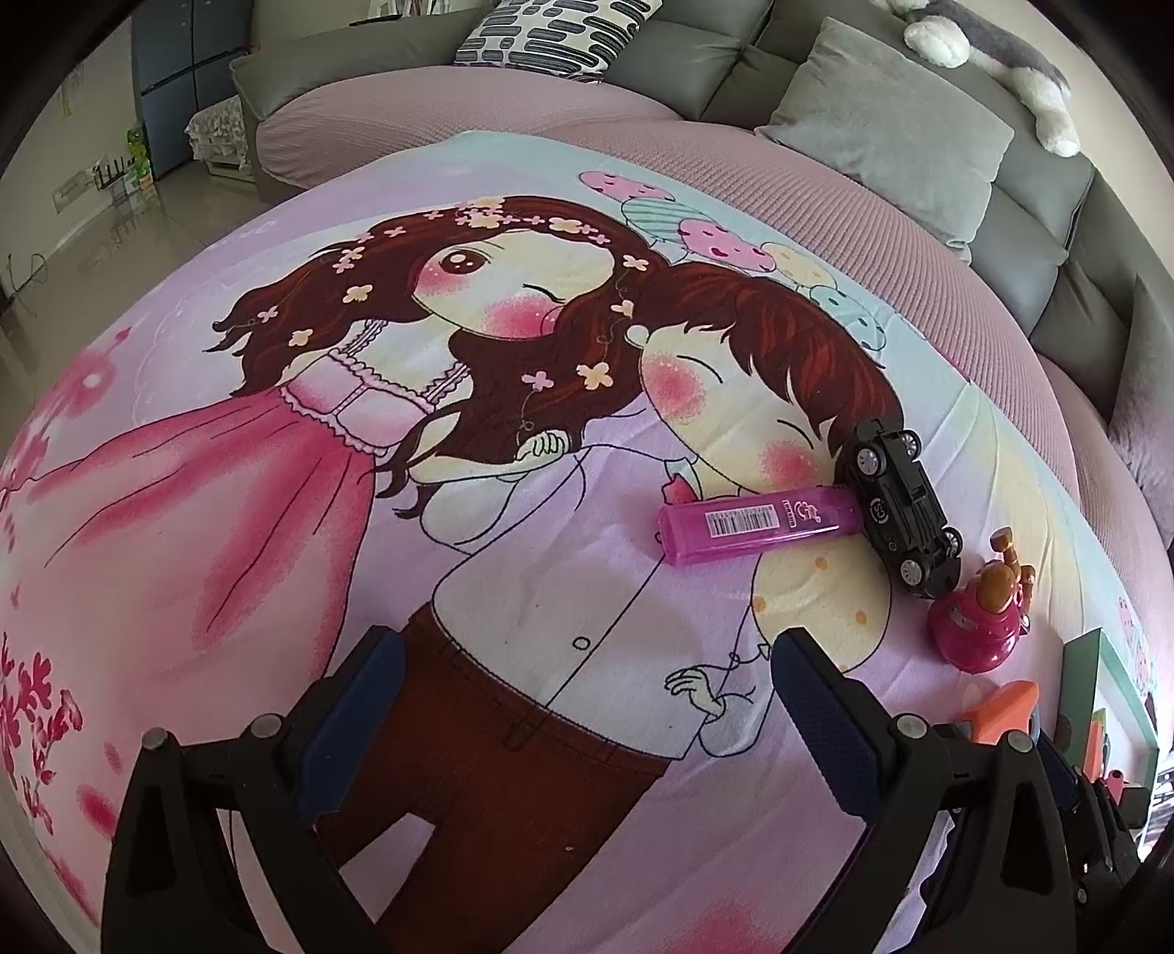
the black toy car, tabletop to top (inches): 1
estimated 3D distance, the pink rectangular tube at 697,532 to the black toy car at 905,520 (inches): 3
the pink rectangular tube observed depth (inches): 5
